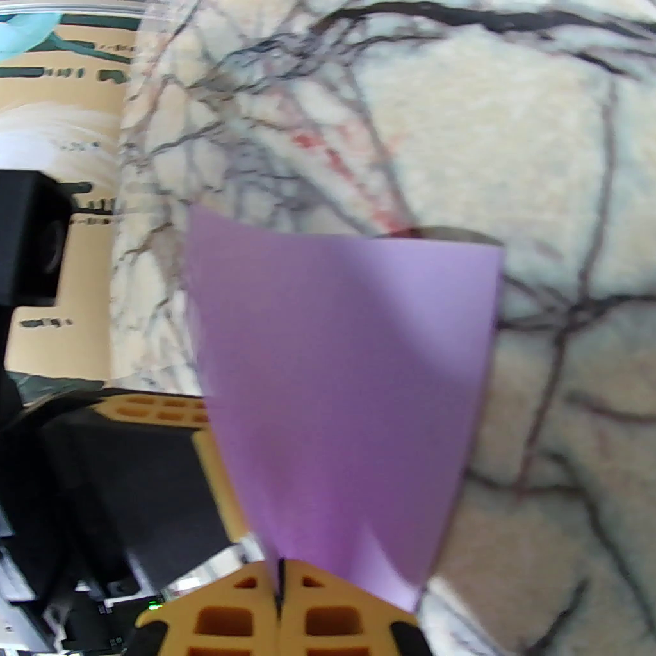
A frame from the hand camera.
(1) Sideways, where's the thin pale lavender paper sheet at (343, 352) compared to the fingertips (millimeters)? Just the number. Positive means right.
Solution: +14
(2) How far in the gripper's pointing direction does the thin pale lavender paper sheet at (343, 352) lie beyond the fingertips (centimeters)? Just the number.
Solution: 4
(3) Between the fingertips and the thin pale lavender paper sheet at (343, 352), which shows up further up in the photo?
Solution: the thin pale lavender paper sheet at (343, 352)
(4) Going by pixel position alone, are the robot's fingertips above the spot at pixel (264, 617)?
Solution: yes
